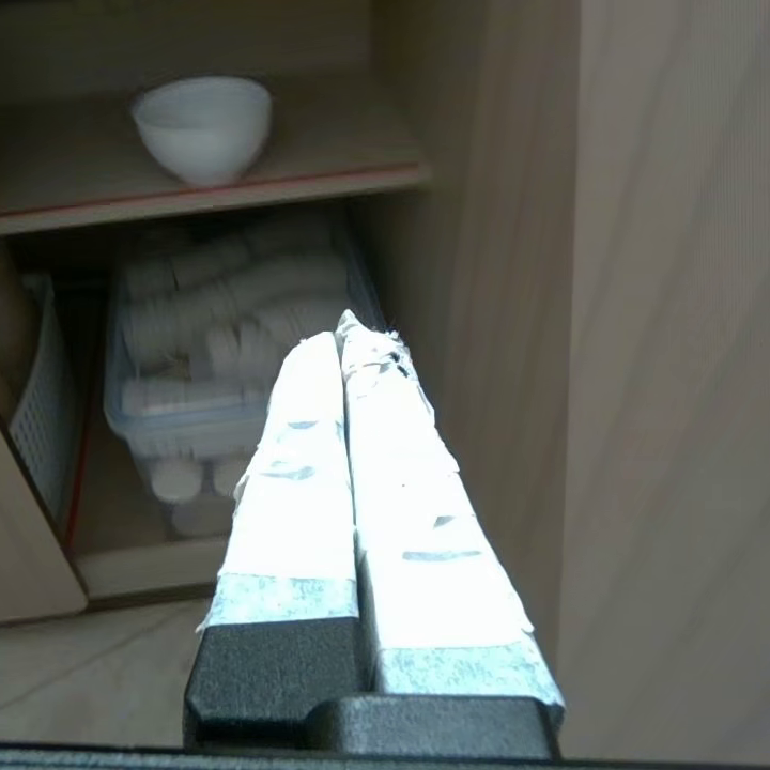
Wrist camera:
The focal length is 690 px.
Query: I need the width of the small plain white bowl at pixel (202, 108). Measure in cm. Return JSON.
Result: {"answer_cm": 10.6}
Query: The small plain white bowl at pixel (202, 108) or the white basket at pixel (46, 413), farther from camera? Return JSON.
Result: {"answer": "white basket"}
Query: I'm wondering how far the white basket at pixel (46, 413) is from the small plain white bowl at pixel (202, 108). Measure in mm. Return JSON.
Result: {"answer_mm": 409}
